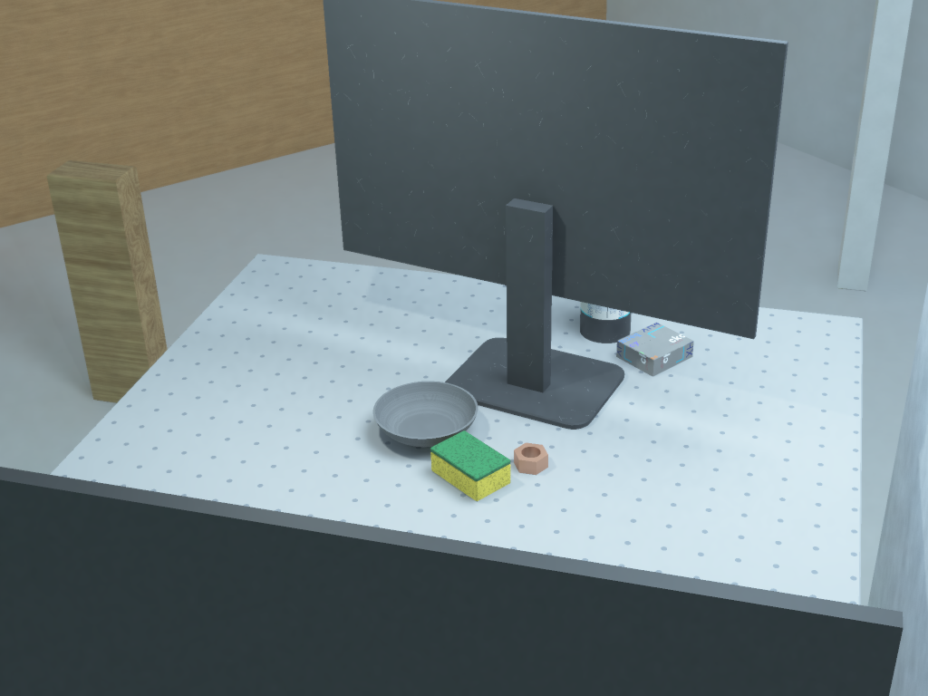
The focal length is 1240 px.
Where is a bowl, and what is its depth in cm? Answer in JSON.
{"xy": [425, 412], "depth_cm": 167.7}
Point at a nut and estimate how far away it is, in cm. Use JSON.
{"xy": [530, 459], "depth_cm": 155.2}
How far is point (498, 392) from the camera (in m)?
1.705
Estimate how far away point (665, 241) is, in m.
1.533
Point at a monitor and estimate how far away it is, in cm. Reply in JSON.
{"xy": [556, 173], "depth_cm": 156.1}
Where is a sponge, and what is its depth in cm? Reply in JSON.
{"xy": [470, 465], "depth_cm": 151.6}
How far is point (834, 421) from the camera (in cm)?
164.2
